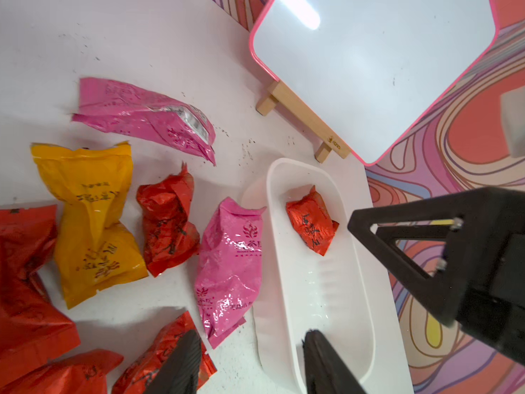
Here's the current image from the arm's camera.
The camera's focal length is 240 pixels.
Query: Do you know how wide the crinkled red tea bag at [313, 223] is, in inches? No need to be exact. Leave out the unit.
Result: 2
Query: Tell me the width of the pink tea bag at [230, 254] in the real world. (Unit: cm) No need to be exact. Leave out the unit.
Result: 6
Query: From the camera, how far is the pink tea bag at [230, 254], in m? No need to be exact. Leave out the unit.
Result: 0.20
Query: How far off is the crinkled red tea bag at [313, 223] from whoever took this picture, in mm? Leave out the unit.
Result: 348
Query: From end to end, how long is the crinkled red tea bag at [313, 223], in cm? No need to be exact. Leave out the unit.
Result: 8
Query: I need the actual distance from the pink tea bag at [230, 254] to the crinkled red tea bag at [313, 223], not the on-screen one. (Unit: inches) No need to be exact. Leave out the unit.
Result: 7
